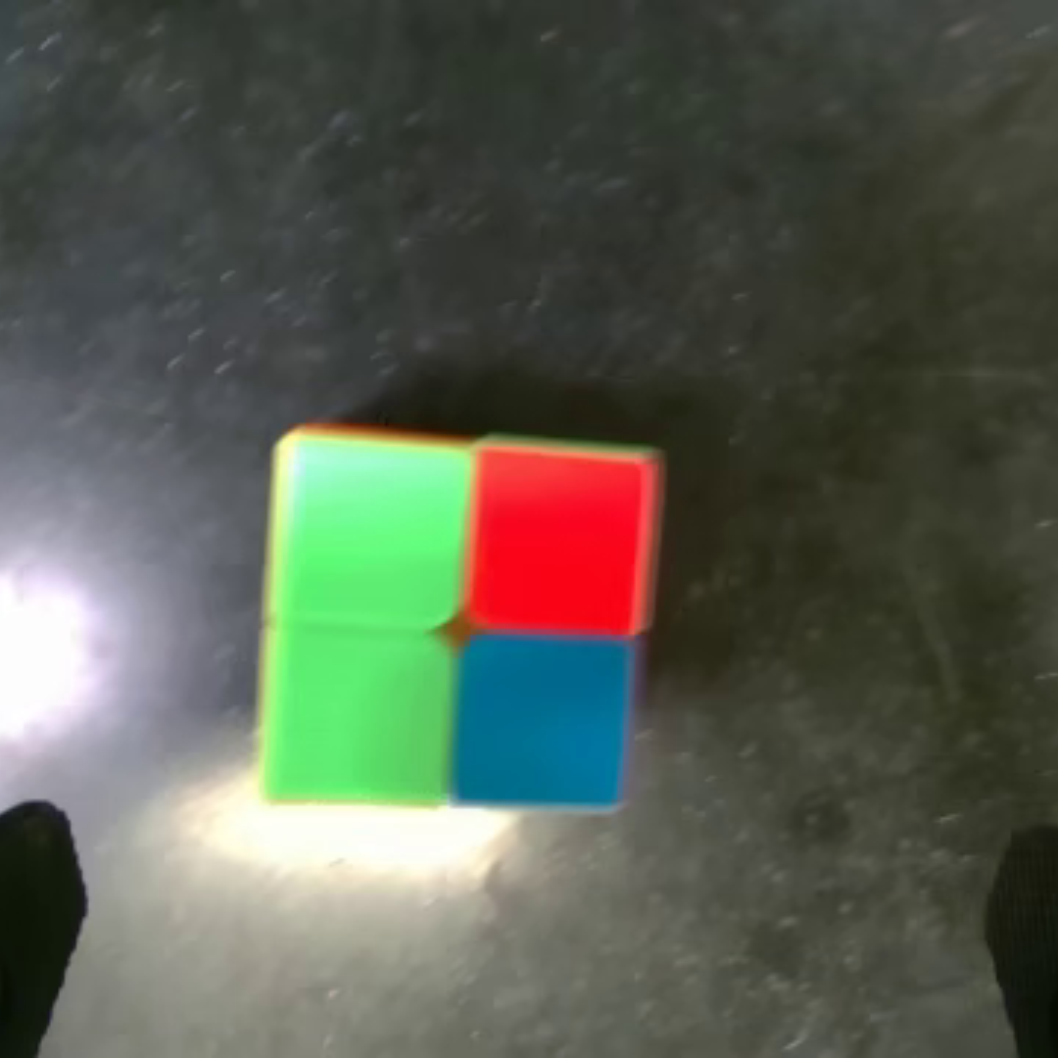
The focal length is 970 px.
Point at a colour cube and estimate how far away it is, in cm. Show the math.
Position in the image: (459, 548)
Endpoints: (264, 611), (643, 633)
Span in pixels = sqrt((643 - 264)^2 + (633 - 611)^2) = 380 px
Real span ≈ 5.1 cm
Depth = focal length * real span / span in pixels = 970 * 5.1 / 380 = 13.0 cm
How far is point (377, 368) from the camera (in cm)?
17.5
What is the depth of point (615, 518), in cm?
13.1
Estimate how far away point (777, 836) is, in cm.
19.2
